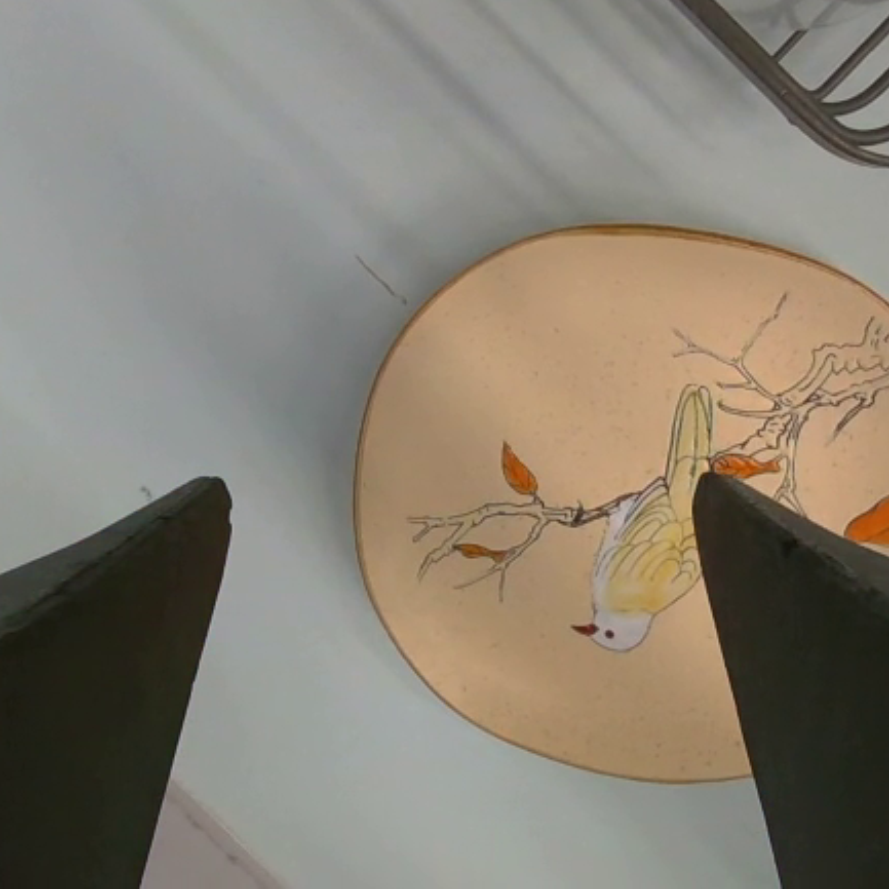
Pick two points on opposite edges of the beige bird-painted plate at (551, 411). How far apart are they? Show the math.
Physical span ≈ 20.3 cm
Edges: (428, 685), (861, 285)
Apparent span = sqrt((861 - 428)^2 + (685 - 285)^2) = 589 px
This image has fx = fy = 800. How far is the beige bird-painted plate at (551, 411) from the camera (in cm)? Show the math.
Distance from the camera = focal length * physical span / apparent span = 800 * 20.3 / 589 = 27.6 cm
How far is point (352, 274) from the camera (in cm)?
28.9
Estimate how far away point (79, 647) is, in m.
0.09
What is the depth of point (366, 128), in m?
0.28
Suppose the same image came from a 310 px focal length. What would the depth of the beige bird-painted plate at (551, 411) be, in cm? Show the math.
Distance from the camera = focal length * physical span / apparent span = 310 * 20.3 / 589 = 10.7 cm
